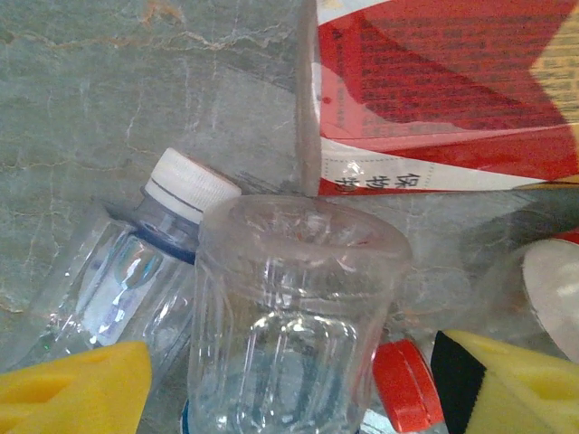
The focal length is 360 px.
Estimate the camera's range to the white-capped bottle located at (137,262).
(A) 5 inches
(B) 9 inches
(A) 5 inches
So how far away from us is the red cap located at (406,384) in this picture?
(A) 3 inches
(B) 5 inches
(B) 5 inches
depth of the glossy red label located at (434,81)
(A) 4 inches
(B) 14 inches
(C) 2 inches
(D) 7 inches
(A) 4 inches
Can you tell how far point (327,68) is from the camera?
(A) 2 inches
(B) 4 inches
(B) 4 inches
